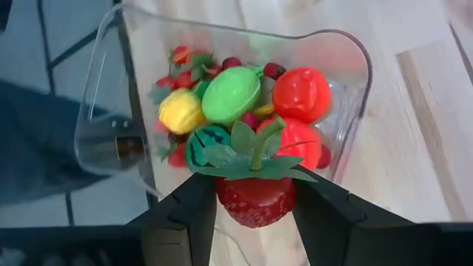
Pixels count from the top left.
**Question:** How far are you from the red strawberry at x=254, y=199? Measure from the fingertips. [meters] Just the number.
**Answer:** 0.023

